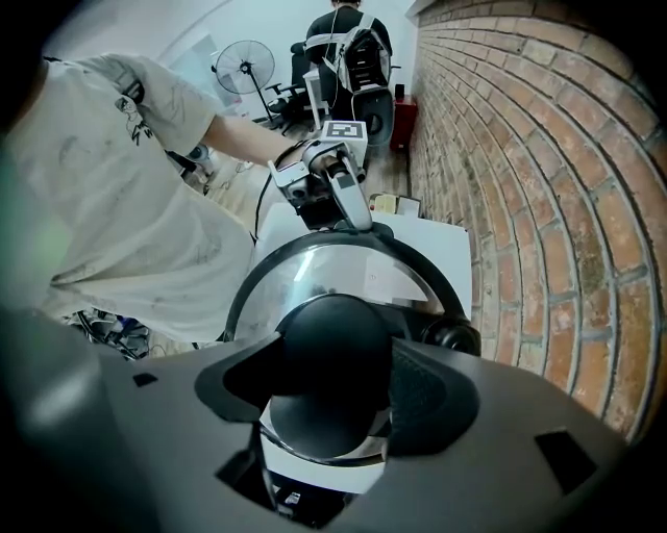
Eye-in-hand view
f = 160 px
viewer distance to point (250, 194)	159.1 cm
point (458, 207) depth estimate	46.8 cm
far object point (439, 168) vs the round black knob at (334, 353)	Point (439, 168)
